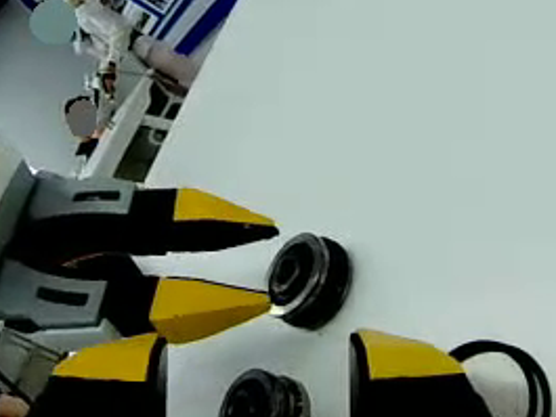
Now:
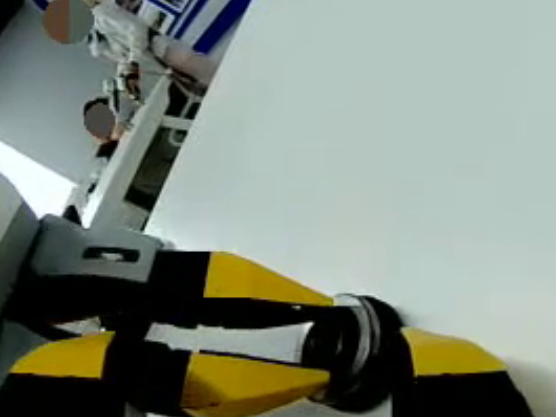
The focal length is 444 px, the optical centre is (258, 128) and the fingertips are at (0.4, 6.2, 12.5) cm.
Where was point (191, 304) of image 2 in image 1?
[163, 235]
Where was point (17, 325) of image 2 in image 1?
[16, 263]
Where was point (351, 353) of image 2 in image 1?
[304, 278]
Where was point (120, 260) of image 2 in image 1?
[104, 200]
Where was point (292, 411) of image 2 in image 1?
[256, 326]
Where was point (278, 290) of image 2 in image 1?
[234, 214]
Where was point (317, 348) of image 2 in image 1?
[276, 276]
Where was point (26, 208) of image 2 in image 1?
[25, 164]
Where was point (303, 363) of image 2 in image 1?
[265, 291]
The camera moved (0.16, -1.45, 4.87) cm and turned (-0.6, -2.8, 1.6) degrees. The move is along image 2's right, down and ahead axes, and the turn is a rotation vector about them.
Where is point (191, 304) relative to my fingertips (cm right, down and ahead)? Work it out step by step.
Match in image 1: (163, 235)
Lens distortion: too large to triangulate
Depth ≈ 15.3 cm
Right of the camera ≈ -2.4 cm
Down from the camera ≈ 6.5 cm
Offset = (right, down, depth) - fingertips = (-2.4, 6.5, 15.3) - (0.4, 6.2, 12.5) = (-2.8, 0.3, 2.8) cm
Between the fingers? no
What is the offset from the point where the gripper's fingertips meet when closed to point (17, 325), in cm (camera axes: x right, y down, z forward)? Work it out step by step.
Match in image 1: (16, 263)
Lens distortion: too large to triangulate
Depth ≈ 14.1 cm
Right of the camera ≈ -9.3 cm
Down from the camera ≈ 7.6 cm
Offset = (right, down, depth) - fingertips = (-9.3, 7.6, 14.1) - (0.4, 6.2, 12.5) = (-9.7, 1.4, 1.6) cm
Between the fingers? no
